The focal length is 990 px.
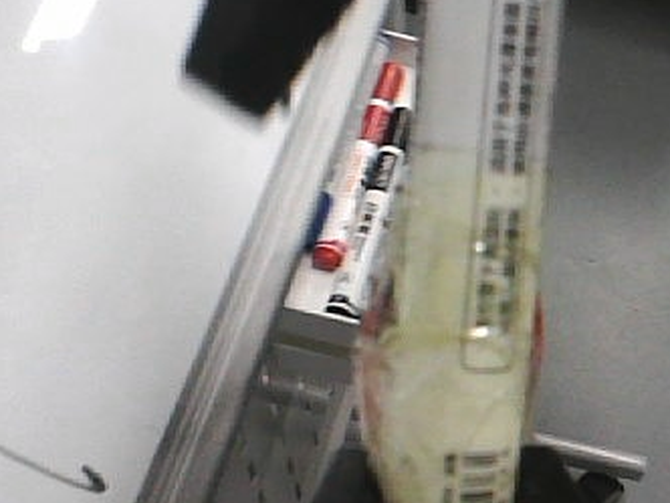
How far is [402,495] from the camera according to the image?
9.5cm

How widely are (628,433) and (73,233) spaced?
1112 millimetres

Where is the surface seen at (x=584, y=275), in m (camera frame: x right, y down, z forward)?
(0.355, 0.035, 1.390)

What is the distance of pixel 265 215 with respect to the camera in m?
0.33

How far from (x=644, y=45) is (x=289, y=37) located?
1.61 m

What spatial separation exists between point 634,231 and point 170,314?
1.24m

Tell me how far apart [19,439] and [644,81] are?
1475mm

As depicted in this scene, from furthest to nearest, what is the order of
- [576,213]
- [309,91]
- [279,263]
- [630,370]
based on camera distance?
1. [576,213]
2. [630,370]
3. [309,91]
4. [279,263]

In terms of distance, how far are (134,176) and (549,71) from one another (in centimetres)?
21.9

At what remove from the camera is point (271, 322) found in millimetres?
312

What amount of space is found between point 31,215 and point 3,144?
0.065 feet

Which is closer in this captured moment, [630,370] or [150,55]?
[150,55]

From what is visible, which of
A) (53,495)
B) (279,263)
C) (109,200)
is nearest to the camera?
(53,495)

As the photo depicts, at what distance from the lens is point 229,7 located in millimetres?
130

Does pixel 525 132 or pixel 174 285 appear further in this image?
pixel 174 285

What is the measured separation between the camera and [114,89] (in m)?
0.30

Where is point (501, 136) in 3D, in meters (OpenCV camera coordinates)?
(0.015, -0.011, 0.091)

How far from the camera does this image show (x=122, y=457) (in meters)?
0.27

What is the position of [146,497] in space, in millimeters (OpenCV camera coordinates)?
(-50, 66, 275)

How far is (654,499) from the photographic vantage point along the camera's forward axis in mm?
1224

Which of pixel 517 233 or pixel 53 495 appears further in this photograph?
pixel 53 495

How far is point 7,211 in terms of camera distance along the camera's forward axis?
27.1 centimetres

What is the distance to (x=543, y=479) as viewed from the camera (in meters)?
0.10
